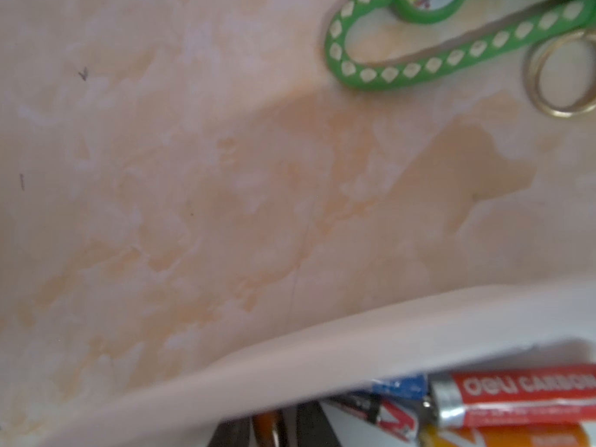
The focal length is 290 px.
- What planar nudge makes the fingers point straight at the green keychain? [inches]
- right by 3.6 inches, then up by 4.3 inches
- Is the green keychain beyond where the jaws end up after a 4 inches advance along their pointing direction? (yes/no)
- no
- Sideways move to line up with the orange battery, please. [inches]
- right by 2.7 inches
